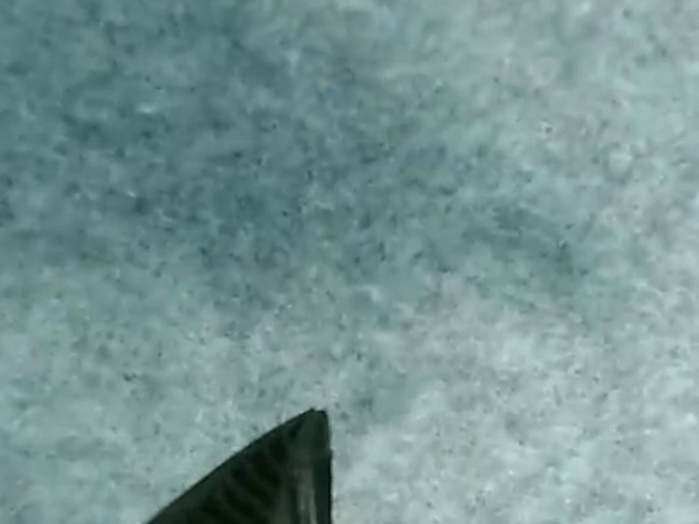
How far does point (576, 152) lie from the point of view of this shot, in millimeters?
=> ~142 millimeters
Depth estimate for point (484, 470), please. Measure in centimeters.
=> ~15.5 centimeters
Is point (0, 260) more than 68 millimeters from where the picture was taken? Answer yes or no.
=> yes
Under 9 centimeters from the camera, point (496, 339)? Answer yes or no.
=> no
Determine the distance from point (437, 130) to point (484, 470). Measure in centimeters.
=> ~7.0 centimeters
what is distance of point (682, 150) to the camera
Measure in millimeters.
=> ~142 millimeters
